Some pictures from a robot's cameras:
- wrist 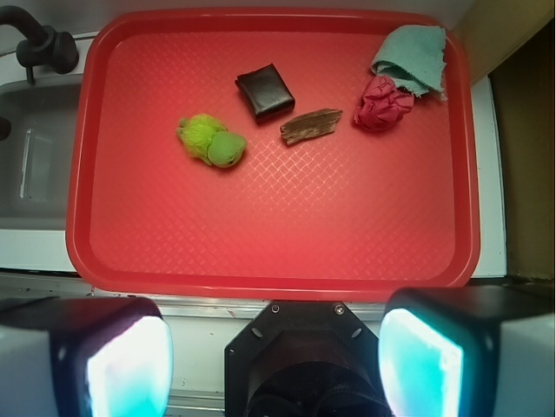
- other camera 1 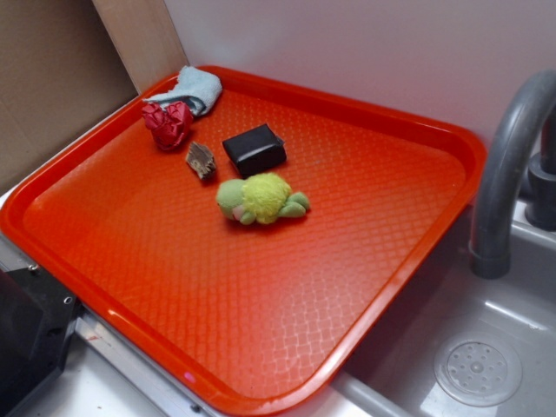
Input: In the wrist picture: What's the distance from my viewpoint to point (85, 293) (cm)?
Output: 29.0
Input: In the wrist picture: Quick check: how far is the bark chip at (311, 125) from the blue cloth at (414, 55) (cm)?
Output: 13.8
